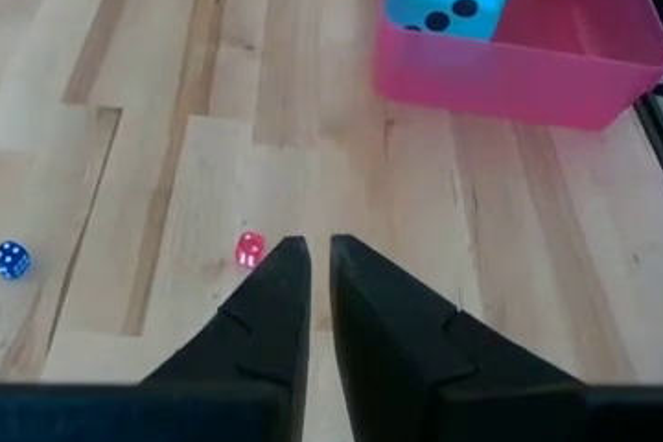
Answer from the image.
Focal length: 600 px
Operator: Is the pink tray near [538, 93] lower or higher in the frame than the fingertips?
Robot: higher
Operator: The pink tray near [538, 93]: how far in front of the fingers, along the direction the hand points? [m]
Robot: 0.285 m
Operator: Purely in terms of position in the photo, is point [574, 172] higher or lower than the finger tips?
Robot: higher
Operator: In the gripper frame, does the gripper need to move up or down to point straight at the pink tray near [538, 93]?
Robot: down
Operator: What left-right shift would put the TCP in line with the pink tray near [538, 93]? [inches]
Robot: right by 6.6 in
